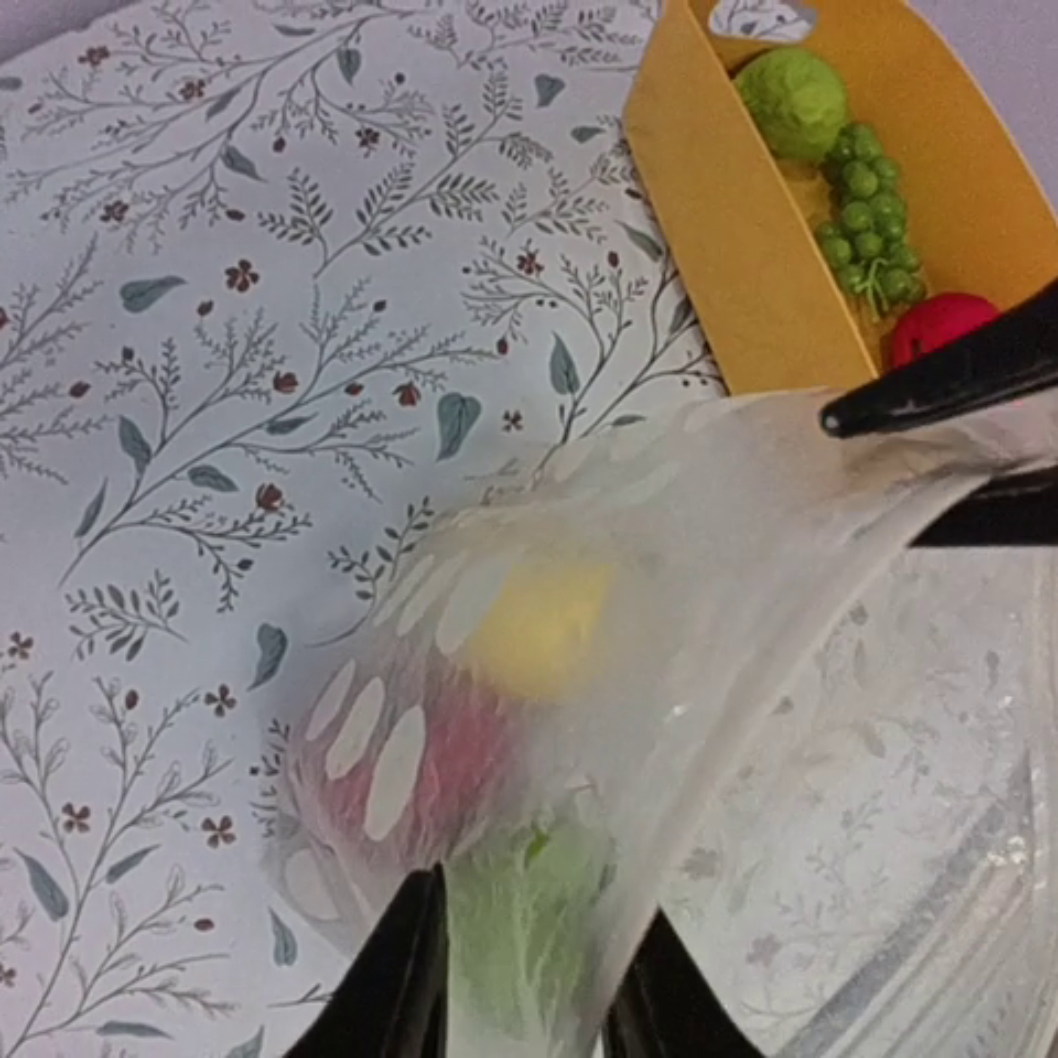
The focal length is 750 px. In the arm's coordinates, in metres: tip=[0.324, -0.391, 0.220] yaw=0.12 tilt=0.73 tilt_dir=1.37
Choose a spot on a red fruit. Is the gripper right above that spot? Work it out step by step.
Red fruit: at (953, 309)
Spot straight below the gripper: (382, 767)
Offset right in the image ≈ 0.289 m
Offset up in the image ≈ 0.228 m
Image right, in the arm's axes = (cos(yaw), sin(yaw)) = (cos(0.12), sin(0.12)) = (0.993, 0.120)
Image up, in the arm's axes = (-sin(yaw), cos(yaw)) = (-0.120, 0.993)
Move = offset right × image right + offset up × image up = 0.289 × (0.993, 0.120) + 0.228 × (-0.120, 0.993) = (0.260, 0.261) m
Goal = tip + move = (0.324, -0.391) + (0.260, 0.261) = (0.584, -0.130) m
Distance to move = √(0.260² + 0.261²) = 0.368 m
Lined up (within 0.02 m)? 0.368 ≥ 0.02, so no
